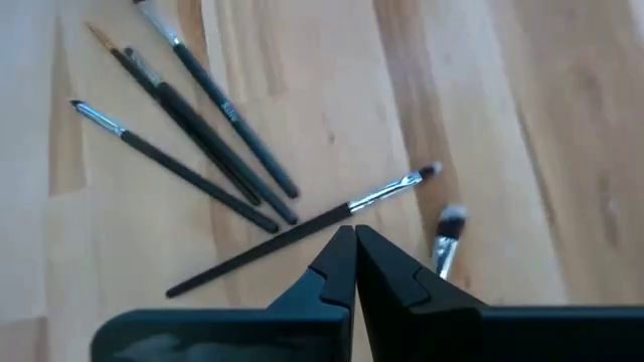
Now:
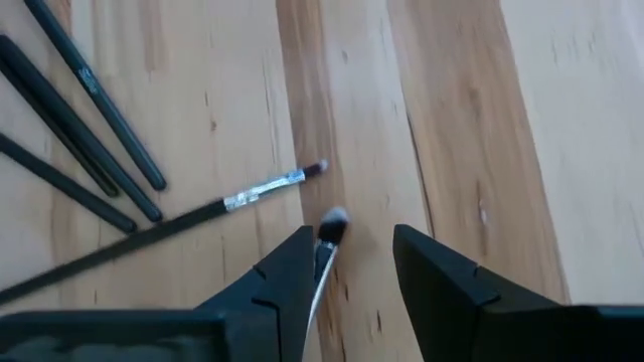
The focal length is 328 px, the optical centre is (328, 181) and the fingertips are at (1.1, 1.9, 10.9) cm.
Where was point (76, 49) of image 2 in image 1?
[218, 88]
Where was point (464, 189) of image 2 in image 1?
[586, 182]
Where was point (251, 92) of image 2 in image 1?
[362, 104]
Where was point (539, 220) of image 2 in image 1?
out of view
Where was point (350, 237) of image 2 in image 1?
[469, 232]
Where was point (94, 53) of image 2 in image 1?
[227, 86]
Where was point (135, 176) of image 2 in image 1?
[273, 188]
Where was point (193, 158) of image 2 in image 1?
[318, 168]
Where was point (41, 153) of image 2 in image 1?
[198, 171]
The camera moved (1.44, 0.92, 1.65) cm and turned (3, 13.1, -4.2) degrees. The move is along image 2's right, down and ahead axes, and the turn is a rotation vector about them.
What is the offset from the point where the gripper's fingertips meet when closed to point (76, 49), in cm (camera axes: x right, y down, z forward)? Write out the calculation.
Match in image 1: (218, 88)
Lens distortion: small
Without the rotation = (218, 88) rotated by (-3, -13.1, 4.2) degrees = (136, 86)
Parallax in x = 136 − 76 = 60 px
Pixels from centre = 136 − 328 = -192 px
Depth = (focal length × move right − pixels from centre × move ahead) / parallax = (328 × 1.44 − (-192) × 1.65) / 60 = (472.32 − (-316.8)) / 60 = 789.12 / 60 = 13.2 cm
Right of the camera ≈ -10.3 cm
Down from the camera ≈ -5.4 cm
From the fingertips = (right, down, depth) − fingertips = (-10.3, -5.4, 13.2) − (1.1, 1.9, 10.9) = (-11.4, -7.3, 2.3) cm
Is that point where the fingertips would close? no
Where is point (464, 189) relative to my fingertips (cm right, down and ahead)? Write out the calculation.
Match in image 1: (586, 182)
Lens distortion: small
Without the rotation = (586, 182) rotated by (-3, -13.1, 4.2) degrees = (481, 212)
Parallax in y = 212 − 189 = 23 px
Pixels from centre = 212 − 181 = 31 px
Depth = (focal length × move down − pixels from centre × move ahead) / parallax = (328 × 0.92 − 31 × 1.65) / 23 = (301.76 − 51.15) / 23 = 250.61 / 23 = 10.9 cm
Right of the camera = (x − centre x) × depth / focal length = (464 − 328) × 10.9 / 328 = 4.5 cm
Down from the camera = (y − centre y) × depth / focal length = (189 − 181) × 10.9 / 328 = 0.3 cm
From the fingertips = (right, down, depth) − fingertips = (4.5, 0.3, 10.9) − (1.1, 1.9, 10.9) = (3.4, -1.6, 0.0) cm
Is that point where the fingertips would close? maybe
